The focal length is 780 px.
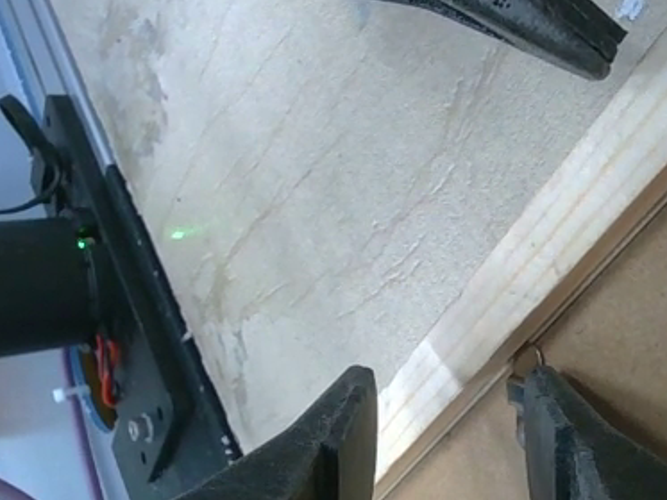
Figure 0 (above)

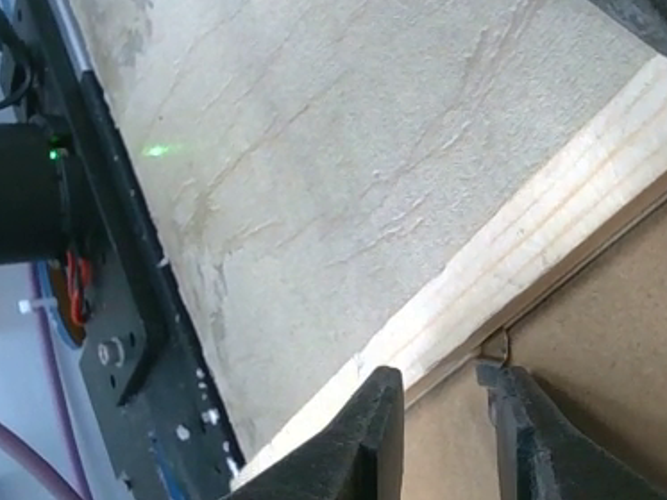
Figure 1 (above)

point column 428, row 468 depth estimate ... 181 millimeters
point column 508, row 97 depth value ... 155 millimeters
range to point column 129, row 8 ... 324 millimeters
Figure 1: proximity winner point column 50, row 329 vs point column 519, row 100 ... point column 519, row 100
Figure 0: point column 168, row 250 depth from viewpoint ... 345 millimeters
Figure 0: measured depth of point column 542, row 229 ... 133 millimeters
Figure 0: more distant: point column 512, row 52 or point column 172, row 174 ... point column 172, row 174
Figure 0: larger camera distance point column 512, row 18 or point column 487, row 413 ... point column 487, row 413
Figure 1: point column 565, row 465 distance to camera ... 89 millimeters
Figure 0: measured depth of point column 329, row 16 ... 218 millimeters
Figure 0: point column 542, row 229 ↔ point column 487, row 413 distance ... 54 millimeters
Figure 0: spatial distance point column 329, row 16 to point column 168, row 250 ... 158 millimeters
